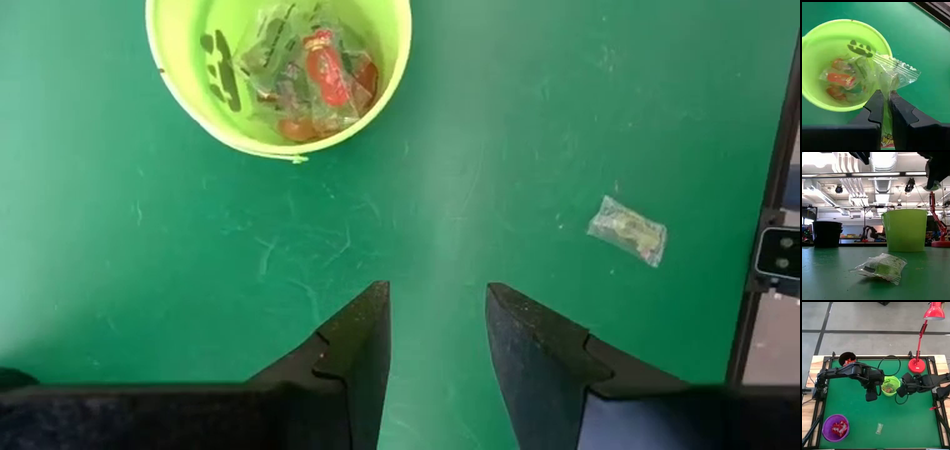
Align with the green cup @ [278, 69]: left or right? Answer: left
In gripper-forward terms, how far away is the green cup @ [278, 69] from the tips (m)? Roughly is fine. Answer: 0.23 meters
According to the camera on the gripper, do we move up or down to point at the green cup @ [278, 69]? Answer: up
